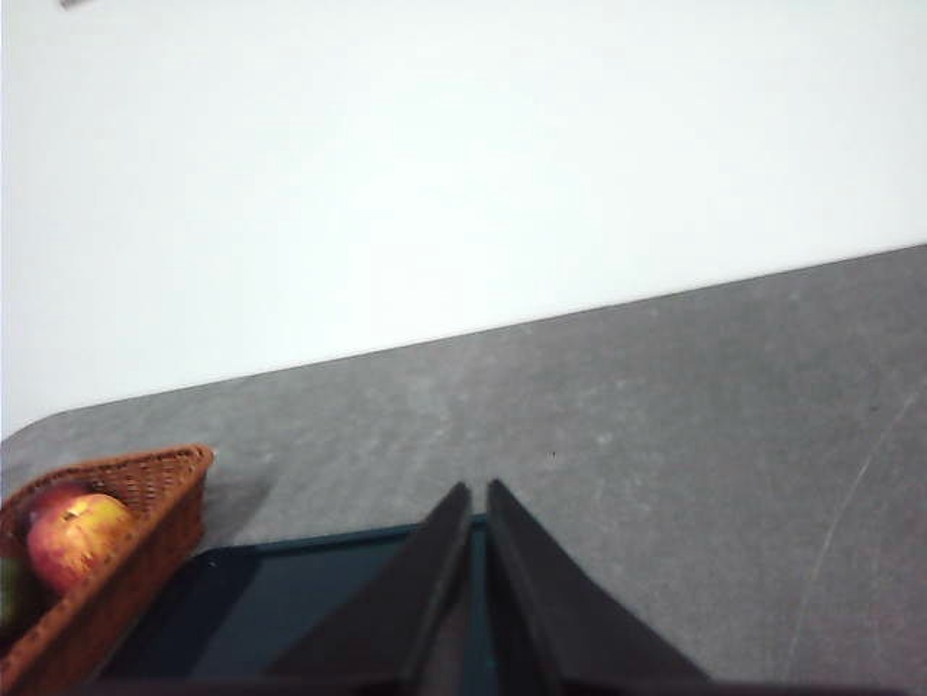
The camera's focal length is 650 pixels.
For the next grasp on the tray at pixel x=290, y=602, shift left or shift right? Easy: left.
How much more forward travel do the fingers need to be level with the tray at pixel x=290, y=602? Roughly 9 inches ahead of the tips.
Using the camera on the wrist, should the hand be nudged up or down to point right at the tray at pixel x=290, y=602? It has to go down to point at the tray at pixel x=290, y=602.
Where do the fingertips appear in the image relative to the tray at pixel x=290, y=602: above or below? In the image, the fingertips are above the tray at pixel x=290, y=602.
